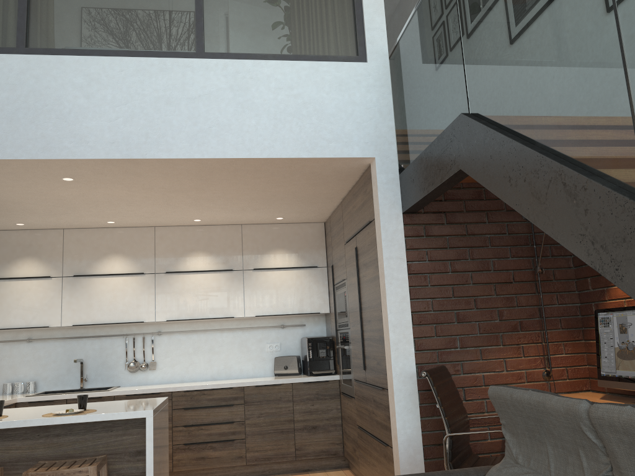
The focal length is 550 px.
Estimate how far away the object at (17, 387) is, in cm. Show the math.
Endpoints: (2, 388), (35, 388)
Actual size ≈ 31.7 cm
Size in the image = 35 - 2 = 33 px
Distance = focal length × actual size / size in the image = 550 × 31.7 / 33 = 528.3 cm
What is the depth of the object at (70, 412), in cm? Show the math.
Endpoints: (52, 413), (85, 410)
Actual size ≈ 19.4 cm
Size in the image = √((85 - 52)² + (413 - 410)²) = 33 px
Distance = focal length × actual size / size in the image = 550 × 19.4 / 33 = 323.3 cm
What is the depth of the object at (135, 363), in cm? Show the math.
Endpoints: (142, 335), (142, 371)
Actual size ≈ 35.2 cm
Size in the image = 371 - 335 = 36 px
Distance = focal length × actual size / size in the image = 550 × 35.2 / 36 = 537.8 cm
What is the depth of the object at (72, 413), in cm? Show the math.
Endpoints: (42, 414), (96, 410)
Actual size ≈ 32.4 cm
Size in the image = √((96 - 42)² + (414 - 410)²) = 54 px
Distance = focal length × actual size / size in the image = 550 × 32.4 / 54 = 330.0 cm
